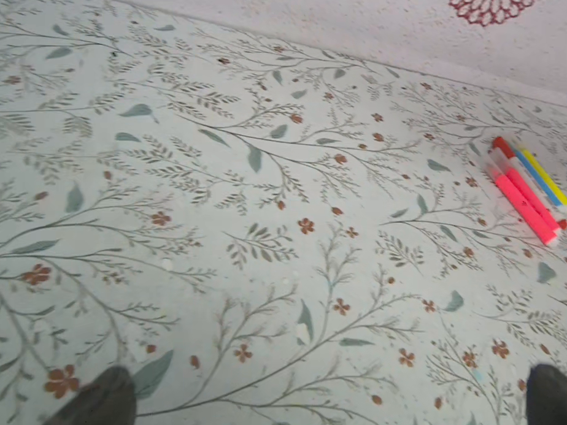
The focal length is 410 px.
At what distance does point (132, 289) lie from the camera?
329mm

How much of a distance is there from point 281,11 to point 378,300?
1.461 ft

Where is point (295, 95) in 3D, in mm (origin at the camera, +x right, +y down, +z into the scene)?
(16, -142, 518)

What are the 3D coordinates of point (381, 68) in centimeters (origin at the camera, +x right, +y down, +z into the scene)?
(15.3, -21.1, 61.1)

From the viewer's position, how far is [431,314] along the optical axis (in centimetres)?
36.4

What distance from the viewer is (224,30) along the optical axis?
57.5cm

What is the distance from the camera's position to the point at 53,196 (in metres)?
0.362

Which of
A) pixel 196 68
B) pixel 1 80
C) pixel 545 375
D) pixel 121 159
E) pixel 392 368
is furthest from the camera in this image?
pixel 196 68

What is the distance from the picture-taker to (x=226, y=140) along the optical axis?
1.450ft

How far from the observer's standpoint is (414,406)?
31.5cm

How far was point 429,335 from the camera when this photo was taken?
13.84 inches

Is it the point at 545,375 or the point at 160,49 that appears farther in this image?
the point at 160,49

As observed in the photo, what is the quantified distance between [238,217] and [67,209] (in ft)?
0.436

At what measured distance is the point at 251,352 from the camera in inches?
12.48

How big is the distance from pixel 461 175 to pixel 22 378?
0.448 m

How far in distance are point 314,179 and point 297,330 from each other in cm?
15.5

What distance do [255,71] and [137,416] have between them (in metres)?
0.384

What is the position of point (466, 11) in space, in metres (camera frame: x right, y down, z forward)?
(0.296, -0.305, 0.603)

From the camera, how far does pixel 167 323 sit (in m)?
0.319

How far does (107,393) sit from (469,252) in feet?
1.295

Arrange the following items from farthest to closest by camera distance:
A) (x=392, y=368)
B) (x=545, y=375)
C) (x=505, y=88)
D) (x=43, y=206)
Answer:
(x=505, y=88), (x=43, y=206), (x=392, y=368), (x=545, y=375)

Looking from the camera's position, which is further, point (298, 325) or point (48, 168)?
point (48, 168)

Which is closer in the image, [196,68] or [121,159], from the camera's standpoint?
[121,159]
